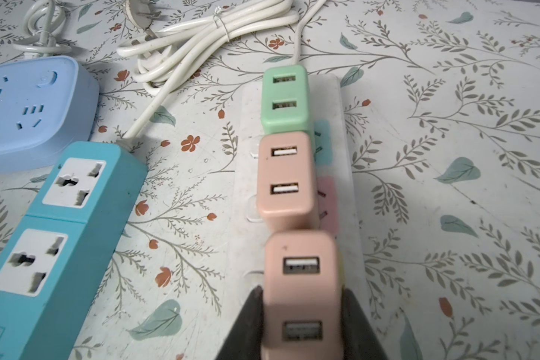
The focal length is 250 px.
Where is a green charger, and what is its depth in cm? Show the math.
Pixel: (285, 82)
Opposite edges: (261, 111), (309, 105)
Size in pixels = √((309 - 261)² + (111 - 105)²) = 48 px
Physical size ≈ 2.5 cm
Distance from the camera = focal length × physical size / size in pixels = 250 × 2.5 / 48 = 13.0 cm
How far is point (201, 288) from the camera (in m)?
0.166
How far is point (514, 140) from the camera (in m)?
0.191
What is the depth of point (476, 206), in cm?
17.2
